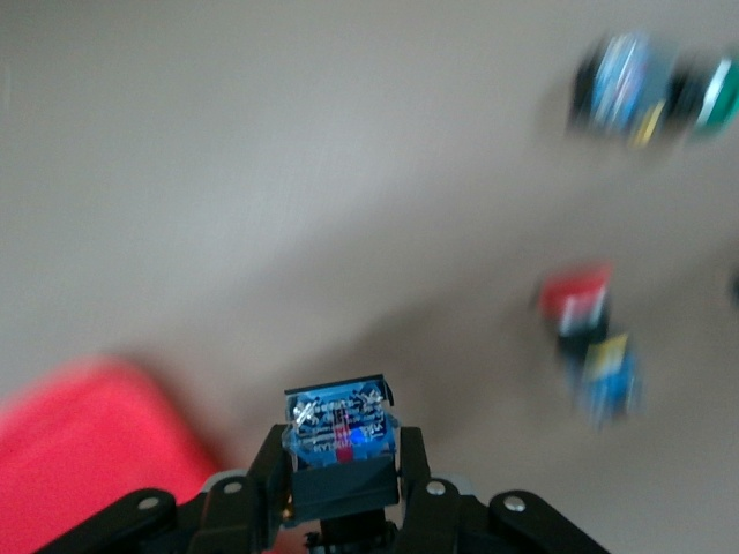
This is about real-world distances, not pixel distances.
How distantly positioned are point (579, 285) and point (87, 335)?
0.278 m

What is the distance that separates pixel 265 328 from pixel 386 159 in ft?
0.390

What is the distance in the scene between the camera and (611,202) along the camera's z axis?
0.860 ft

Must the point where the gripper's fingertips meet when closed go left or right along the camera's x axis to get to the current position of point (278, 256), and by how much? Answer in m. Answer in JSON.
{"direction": "left", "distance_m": 0.043}

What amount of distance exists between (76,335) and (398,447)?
21.0cm

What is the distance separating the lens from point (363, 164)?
25.0 centimetres

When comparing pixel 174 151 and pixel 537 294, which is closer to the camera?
pixel 174 151

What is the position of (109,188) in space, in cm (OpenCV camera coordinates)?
(-14.5, -5.1, 24.4)

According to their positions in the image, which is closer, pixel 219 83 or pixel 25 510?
pixel 219 83

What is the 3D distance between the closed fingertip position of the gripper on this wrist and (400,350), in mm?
109

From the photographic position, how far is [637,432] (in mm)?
286

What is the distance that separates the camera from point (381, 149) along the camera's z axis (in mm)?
249

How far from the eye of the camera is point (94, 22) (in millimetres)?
231

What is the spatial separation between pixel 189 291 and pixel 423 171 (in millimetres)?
149

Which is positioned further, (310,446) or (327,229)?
(327,229)

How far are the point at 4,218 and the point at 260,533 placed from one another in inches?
9.29

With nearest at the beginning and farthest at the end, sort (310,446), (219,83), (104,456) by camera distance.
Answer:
(310,446) < (219,83) < (104,456)

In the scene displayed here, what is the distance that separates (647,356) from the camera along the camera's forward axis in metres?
0.278

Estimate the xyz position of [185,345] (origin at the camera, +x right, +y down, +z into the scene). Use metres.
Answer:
(-0.109, 0.037, 0.259)

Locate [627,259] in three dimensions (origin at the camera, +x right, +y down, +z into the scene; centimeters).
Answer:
(15.3, -1.4, 26.8)

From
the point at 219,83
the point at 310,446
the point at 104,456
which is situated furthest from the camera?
the point at 104,456

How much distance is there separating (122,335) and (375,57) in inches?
8.32

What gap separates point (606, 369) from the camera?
24.3cm

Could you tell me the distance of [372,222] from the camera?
255 millimetres

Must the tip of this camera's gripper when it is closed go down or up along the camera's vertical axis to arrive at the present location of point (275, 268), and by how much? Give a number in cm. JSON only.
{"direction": "up", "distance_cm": 7.0}

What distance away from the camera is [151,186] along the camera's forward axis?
0.805 ft

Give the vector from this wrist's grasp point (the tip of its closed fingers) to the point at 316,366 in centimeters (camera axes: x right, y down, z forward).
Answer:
(-2.3, -1.2, 10.2)
